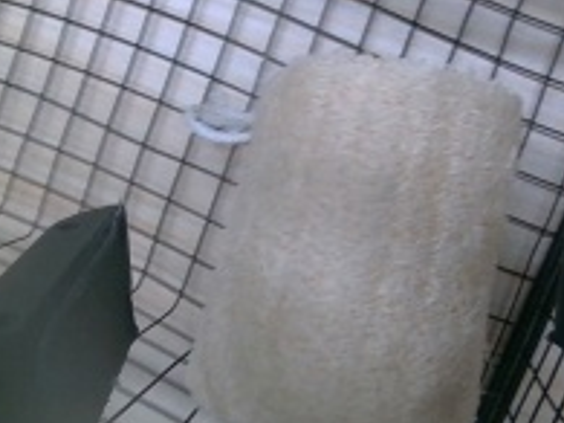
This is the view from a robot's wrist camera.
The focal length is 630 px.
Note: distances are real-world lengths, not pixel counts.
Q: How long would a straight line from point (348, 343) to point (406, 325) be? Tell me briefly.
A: Around 1.1 cm, point to point.
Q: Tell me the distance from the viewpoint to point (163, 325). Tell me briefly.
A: Roughly 19.4 cm.
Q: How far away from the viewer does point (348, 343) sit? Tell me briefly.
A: Maybe 11.9 cm.
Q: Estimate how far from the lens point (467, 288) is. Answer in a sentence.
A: That's 12.3 cm.
